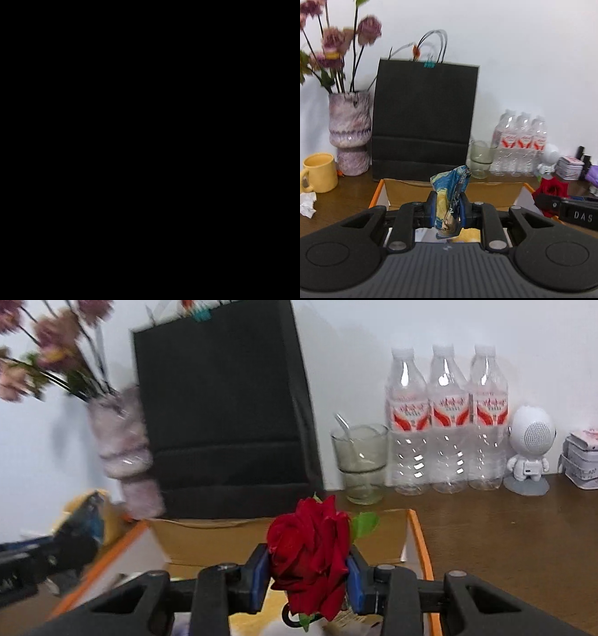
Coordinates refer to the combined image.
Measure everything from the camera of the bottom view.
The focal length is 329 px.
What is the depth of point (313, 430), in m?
0.518
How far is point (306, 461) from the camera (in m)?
0.445
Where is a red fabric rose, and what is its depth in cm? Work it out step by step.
Pixel: (310, 553)
Edges: (268, 549), (345, 560)
Apparent span = √((345 − 268)² + (560 − 549)²) = 78 px
Actual span ≈ 2.9 cm
Distance = focal length × actual span ÷ apparent span = 329 × 2.9 ÷ 78 = 12.2 cm
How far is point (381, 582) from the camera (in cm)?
9.7
